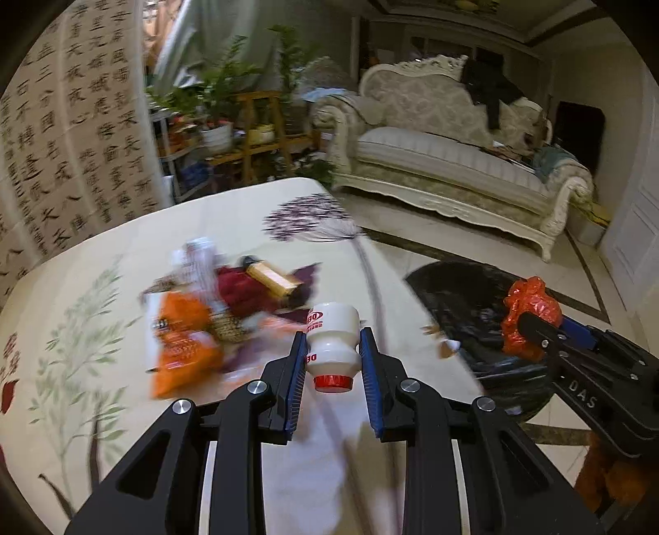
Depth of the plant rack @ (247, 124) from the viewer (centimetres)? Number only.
94
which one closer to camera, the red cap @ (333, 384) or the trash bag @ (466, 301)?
red cap
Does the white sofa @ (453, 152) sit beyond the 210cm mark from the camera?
No.
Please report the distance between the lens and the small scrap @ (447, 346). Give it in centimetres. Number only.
18
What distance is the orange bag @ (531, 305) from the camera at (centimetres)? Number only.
15
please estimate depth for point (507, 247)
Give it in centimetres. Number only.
133
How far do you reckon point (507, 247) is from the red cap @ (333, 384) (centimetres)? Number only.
168
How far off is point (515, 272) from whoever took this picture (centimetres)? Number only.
118
